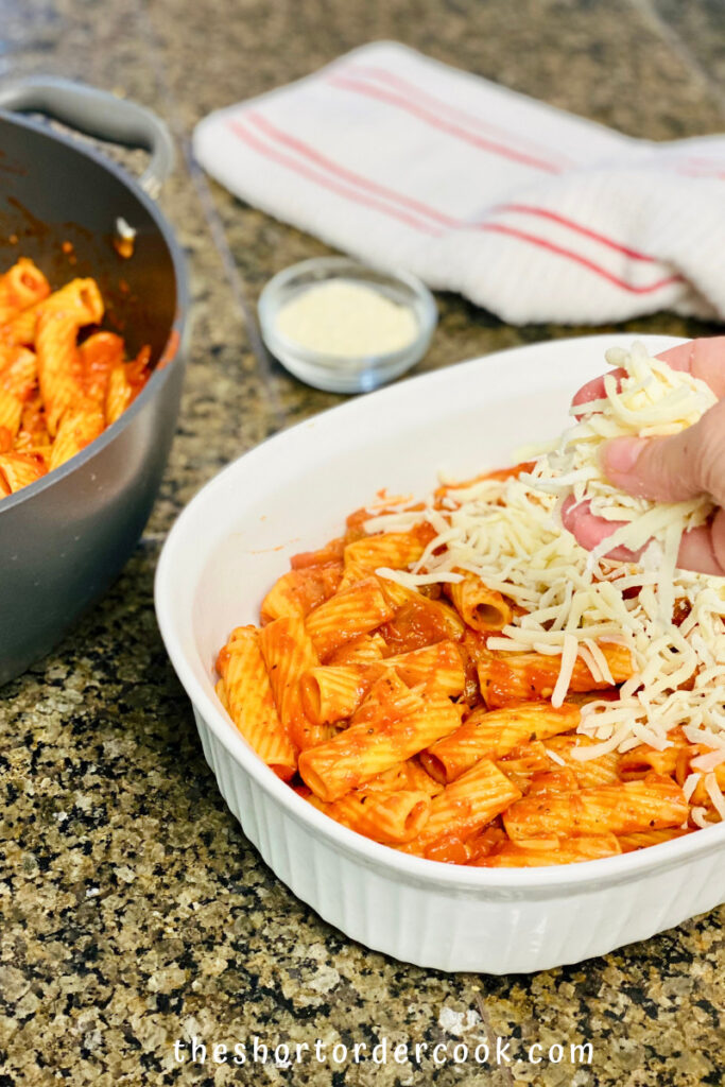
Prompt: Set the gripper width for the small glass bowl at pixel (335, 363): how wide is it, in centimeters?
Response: 8.8

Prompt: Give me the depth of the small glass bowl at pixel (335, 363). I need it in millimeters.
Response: 852

